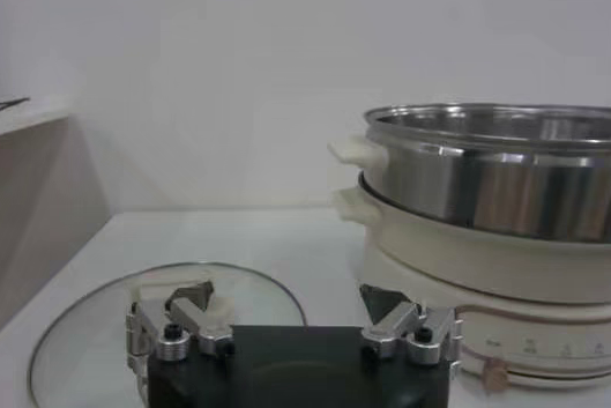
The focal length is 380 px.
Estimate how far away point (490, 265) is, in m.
0.315
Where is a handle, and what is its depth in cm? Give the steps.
Location: (357, 210)
Endpoints: (344, 220), (365, 198)
Size in the image = sqrt((365 - 344)**2 + (220 - 198)**2) = 30 px
True size ~ 3.4 cm
Depth = focal length * true size / size in the image = 380 * 3.4 / 30 = 43.1 cm
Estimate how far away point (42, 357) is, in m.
0.389
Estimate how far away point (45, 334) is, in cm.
41.8
